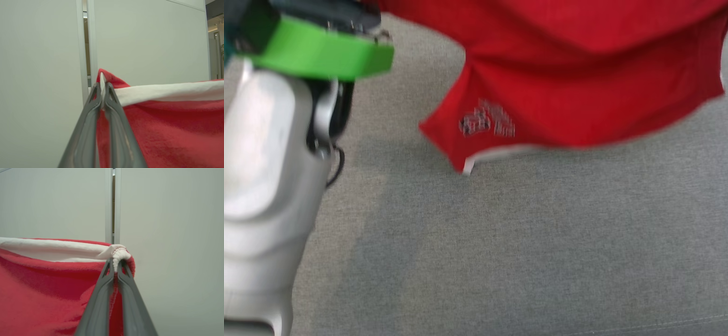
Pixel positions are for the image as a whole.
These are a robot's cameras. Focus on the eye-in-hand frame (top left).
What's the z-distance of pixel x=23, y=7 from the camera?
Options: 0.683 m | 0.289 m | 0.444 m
0.444 m
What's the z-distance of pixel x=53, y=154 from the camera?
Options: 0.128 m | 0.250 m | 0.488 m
0.488 m
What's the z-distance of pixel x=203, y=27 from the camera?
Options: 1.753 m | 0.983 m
0.983 m
